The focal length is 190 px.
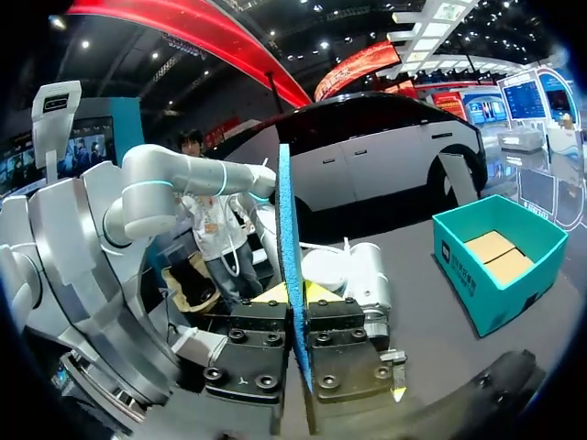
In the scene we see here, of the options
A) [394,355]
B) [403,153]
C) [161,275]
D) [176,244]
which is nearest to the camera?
[394,355]

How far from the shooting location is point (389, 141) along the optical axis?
83.16 inches

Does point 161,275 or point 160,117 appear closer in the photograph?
point 161,275

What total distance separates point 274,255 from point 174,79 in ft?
19.114

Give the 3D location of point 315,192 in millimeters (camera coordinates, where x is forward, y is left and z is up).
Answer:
(2581, -243, 245)

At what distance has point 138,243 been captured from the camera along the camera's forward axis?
458mm

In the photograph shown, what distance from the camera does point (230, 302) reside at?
1.395 meters

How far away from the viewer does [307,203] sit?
2668 mm

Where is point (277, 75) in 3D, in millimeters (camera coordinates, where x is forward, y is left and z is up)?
(4679, 592, 3970)

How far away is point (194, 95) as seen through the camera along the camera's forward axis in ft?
14.784

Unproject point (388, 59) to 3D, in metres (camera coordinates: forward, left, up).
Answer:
(3.961, -2.678, 4.496)

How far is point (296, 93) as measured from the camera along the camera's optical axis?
5038 mm

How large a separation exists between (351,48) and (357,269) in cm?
626.8

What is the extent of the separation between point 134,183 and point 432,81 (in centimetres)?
696.9

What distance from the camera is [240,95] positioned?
4.720 m

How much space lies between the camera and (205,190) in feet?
1.450

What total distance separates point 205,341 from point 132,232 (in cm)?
77.4

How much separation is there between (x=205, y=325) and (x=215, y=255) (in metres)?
0.869

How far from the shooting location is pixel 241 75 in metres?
4.439

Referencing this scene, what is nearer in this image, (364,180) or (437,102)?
(364,180)

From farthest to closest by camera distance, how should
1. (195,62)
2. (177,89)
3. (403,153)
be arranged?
1. (177,89)
2. (195,62)
3. (403,153)

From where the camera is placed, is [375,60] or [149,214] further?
[375,60]

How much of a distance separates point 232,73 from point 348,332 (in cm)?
617.6
